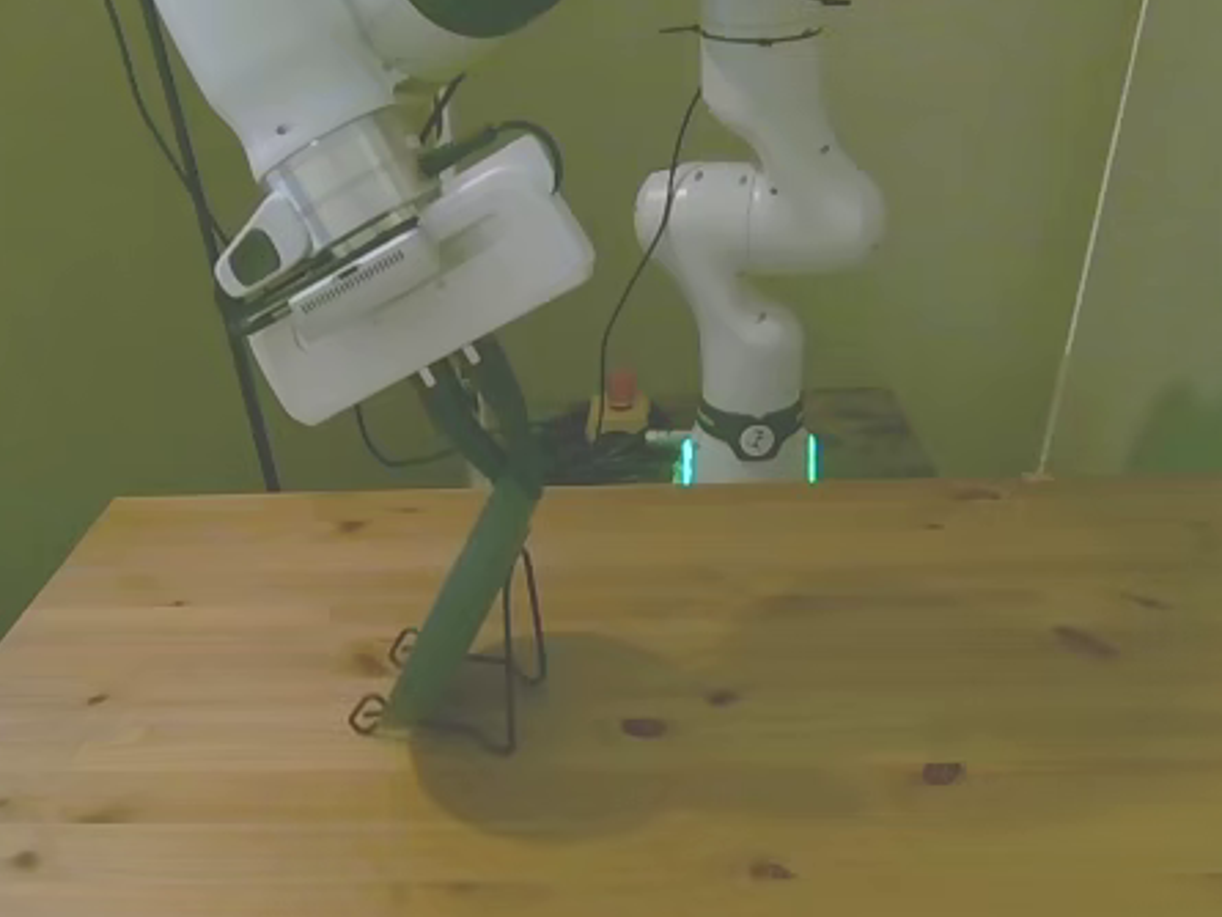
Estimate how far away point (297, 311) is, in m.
0.597
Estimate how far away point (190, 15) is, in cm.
51.6
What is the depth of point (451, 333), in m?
0.589
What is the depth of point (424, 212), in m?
0.564
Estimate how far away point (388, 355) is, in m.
0.600
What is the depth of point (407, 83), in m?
0.597
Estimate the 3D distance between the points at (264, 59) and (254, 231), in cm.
8.6
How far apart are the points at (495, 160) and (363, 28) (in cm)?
10.3
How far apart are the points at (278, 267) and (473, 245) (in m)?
0.105
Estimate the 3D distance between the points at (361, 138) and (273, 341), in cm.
12.8
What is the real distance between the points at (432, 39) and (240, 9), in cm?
9.5
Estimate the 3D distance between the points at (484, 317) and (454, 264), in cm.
3.1
